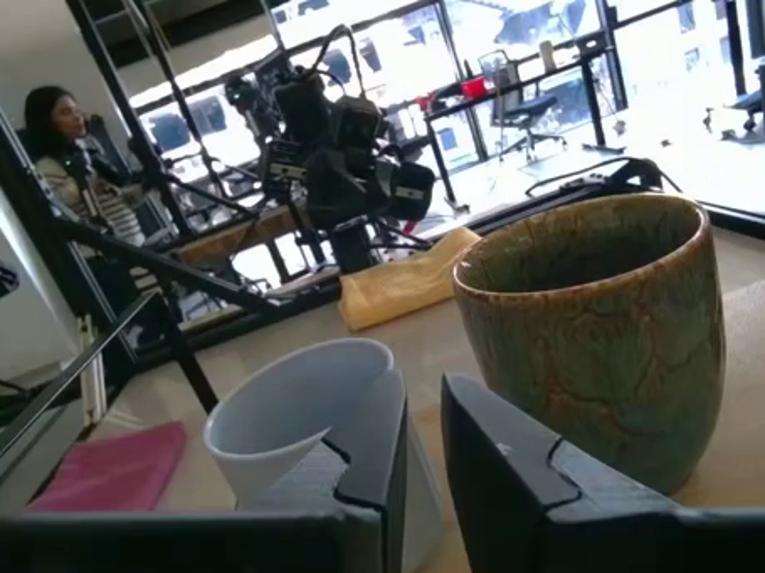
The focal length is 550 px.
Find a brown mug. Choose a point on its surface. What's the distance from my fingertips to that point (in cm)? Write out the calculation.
Where the fingertips would meet: at (439, 397), depth ≈ 10.9 cm
Brown mug: at (599, 320), depth ≈ 18.0 cm
Ahead = object depth - fingertip depth = 18.0 - 10.9 = 7.1 cm
Right of the fingertips ≈ 6.0 cm
Down from the fingertips ≈ -1.3 cm
Total distance = √(ahead² + right² + down²) = √(7.1² + 6.0² + (-1.3)²) = 9.4 cm
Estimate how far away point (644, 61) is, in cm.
398.2
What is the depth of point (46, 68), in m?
3.650
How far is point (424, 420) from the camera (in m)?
0.360
